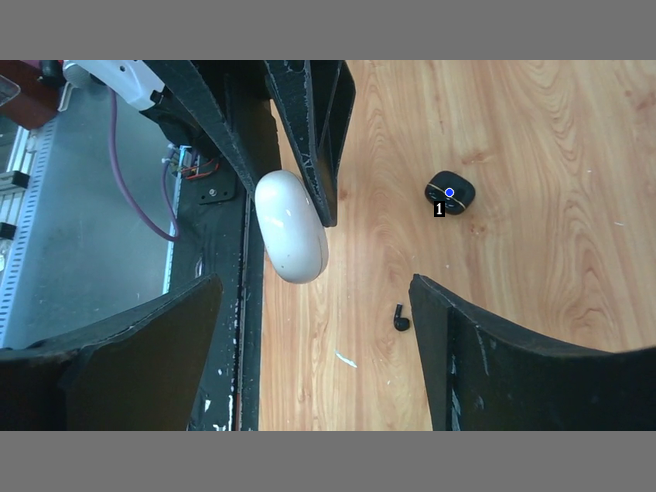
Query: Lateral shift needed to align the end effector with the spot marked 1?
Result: right 14.8cm
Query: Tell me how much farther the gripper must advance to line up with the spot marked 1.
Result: roughly 20.9cm
